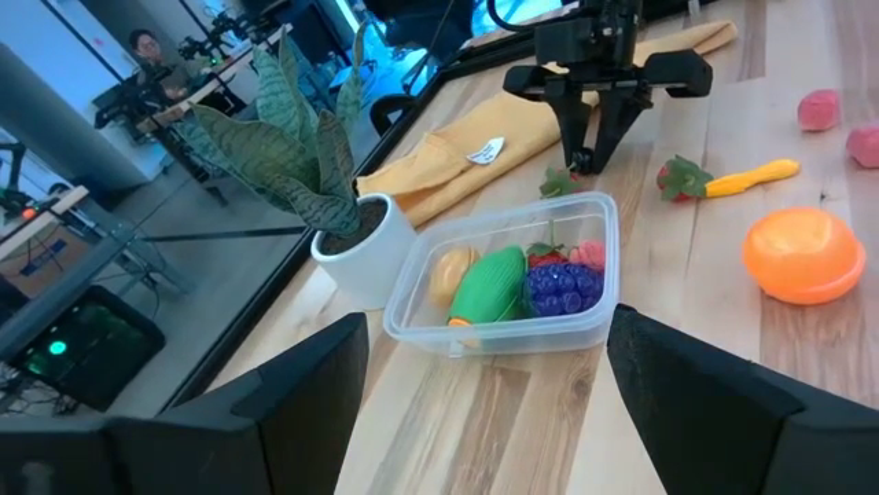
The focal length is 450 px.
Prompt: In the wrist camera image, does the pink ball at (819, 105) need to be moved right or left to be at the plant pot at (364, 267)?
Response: left

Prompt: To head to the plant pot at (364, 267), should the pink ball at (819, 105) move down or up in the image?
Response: down

